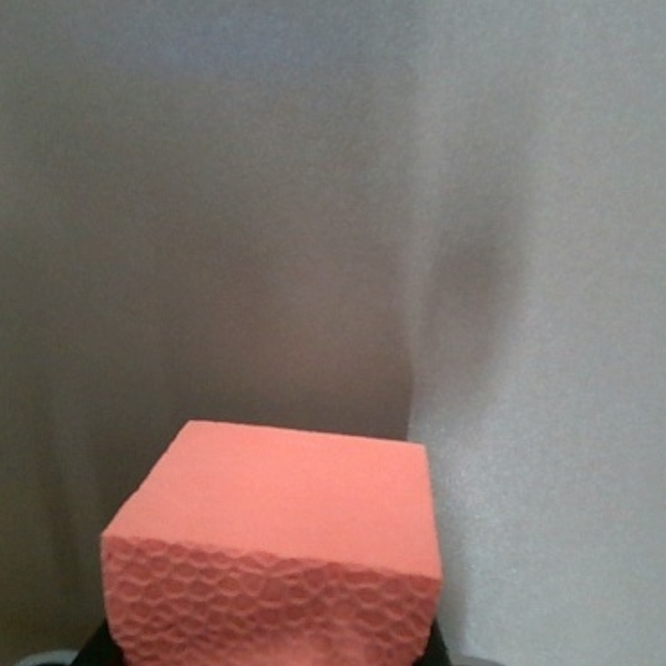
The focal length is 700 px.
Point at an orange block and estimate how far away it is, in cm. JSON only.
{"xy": [270, 560], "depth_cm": 11.6}
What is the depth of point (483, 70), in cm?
16.1
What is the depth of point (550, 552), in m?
0.20
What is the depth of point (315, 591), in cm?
11.7
